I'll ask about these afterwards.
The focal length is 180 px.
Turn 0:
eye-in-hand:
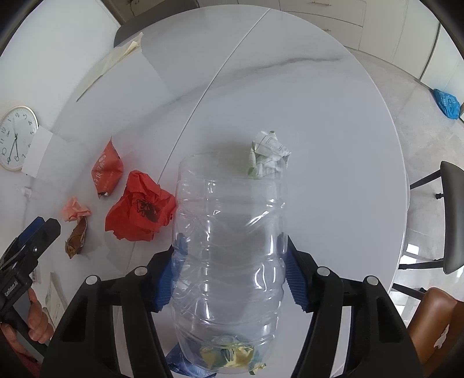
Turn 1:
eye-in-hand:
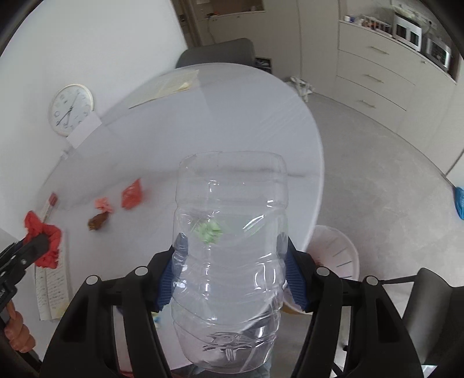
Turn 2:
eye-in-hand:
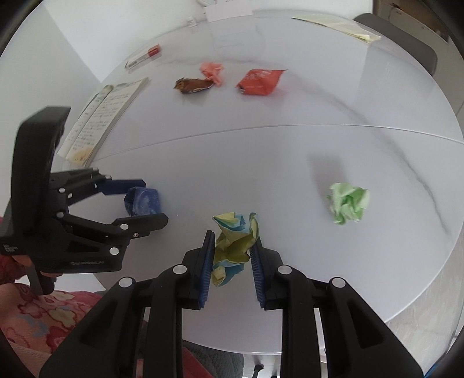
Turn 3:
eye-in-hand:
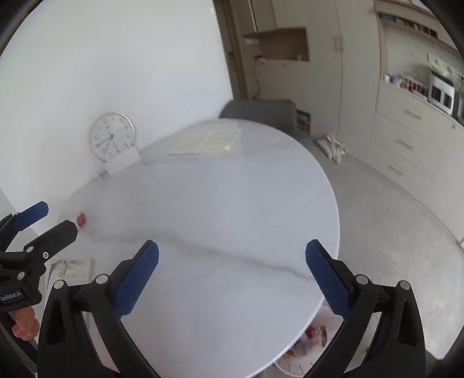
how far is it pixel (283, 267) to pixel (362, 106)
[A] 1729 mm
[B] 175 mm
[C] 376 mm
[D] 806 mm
A
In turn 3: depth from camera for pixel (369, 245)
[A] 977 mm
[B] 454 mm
A
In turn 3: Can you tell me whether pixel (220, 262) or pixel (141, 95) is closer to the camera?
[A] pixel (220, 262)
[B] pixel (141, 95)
A
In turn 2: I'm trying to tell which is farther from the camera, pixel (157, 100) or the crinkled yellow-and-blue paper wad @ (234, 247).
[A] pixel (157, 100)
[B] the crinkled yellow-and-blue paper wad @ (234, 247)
A
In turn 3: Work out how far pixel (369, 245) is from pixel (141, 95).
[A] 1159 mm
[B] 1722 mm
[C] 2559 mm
B
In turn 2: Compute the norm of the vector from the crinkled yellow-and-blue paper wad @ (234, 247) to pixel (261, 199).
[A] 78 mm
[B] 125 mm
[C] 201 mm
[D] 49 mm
A
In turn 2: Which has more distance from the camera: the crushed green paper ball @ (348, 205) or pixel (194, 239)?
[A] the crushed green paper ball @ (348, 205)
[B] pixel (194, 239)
B
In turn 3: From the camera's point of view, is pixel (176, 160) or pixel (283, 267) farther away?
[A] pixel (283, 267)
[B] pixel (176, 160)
B
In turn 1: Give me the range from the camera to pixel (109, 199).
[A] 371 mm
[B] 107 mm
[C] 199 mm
A
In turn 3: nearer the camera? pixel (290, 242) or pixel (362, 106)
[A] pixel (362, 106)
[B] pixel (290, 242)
B
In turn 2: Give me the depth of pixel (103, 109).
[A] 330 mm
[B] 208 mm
A
